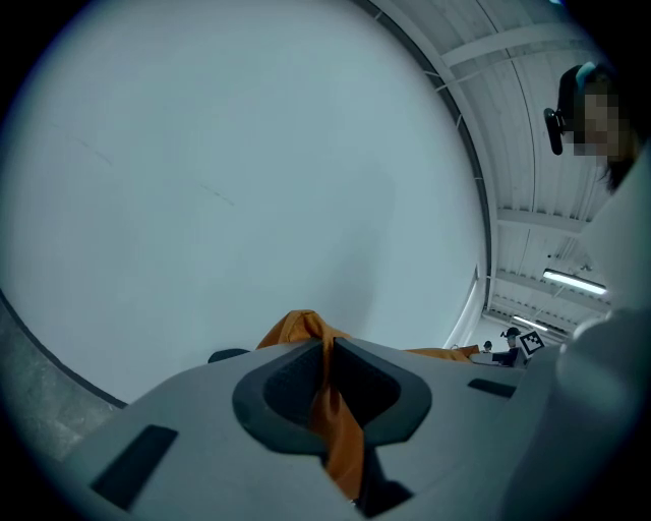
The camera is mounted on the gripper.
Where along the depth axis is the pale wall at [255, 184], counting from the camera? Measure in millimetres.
349 millimetres.

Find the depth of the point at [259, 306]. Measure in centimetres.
Roughly 41.3 centimetres.

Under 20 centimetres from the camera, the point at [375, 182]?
nope

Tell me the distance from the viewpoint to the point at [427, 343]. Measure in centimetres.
Its depth is about 112.9 centimetres.

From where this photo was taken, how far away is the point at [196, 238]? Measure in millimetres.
Close to 309 millimetres.

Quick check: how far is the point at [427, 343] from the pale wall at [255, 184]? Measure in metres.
Estimated: 1.632 metres.

